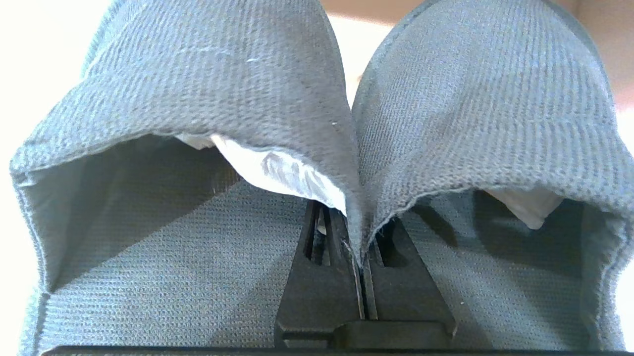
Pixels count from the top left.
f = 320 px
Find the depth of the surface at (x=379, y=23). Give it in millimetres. The depth is 379 millimetres.
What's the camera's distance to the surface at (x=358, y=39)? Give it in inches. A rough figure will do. Depth: 15 inches.
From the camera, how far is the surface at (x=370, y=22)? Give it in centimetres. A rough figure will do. The camera is 38 centimetres from the surface at (x=370, y=22).
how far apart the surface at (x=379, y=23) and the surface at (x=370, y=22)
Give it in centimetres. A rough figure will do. Just about 1 centimetre.
